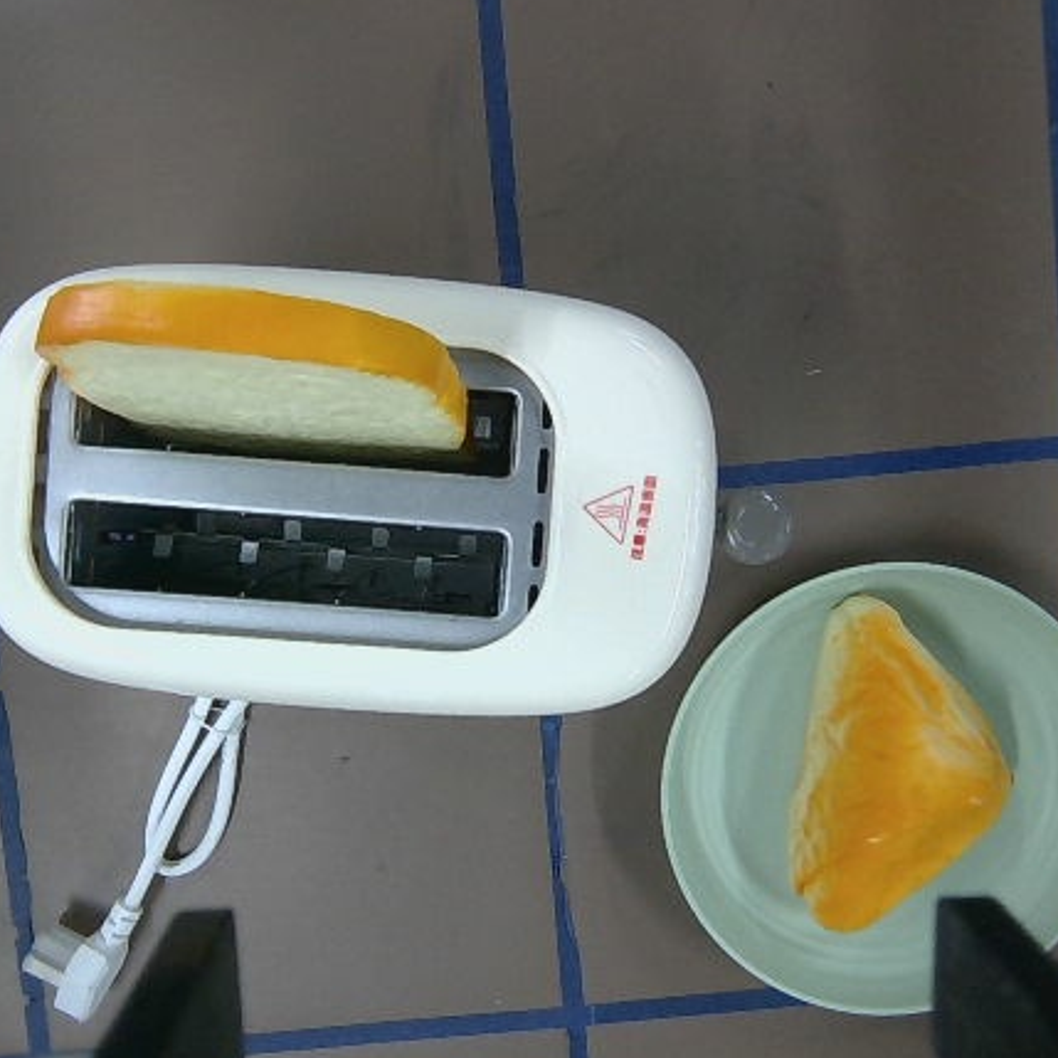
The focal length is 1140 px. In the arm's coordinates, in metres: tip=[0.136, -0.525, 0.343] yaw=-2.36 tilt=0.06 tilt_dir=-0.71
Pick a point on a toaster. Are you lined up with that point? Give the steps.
Toaster: pixel (519, 573)
Going straight down, the gripper lands at: (540, 690)
Error right in the image: about -0.005 m
Error up in the image: about 0.035 m
Image right, in the arm's axes = (cos(yaw), sin(yaw)) = (cos(-2.36), sin(-2.36)) = (-0.710, -0.704)
Image up, in the arm's axes = (-sin(yaw), cos(yaw)) = (0.704, -0.710)
Move = error right * image right + error up * image up = -0.005 * (-0.710, -0.704) + 0.035 * (0.704, -0.710) = (0.028, -0.021) m
Target = tip + move = (0.136, -0.525) + (0.028, -0.021) = (0.164, -0.546) m
Length of the move = sqrt(0.028^2 + (-0.021)^2) = 0.035 m
Lined up (within 0.02 m)? 0.035 >= 0.02, so no
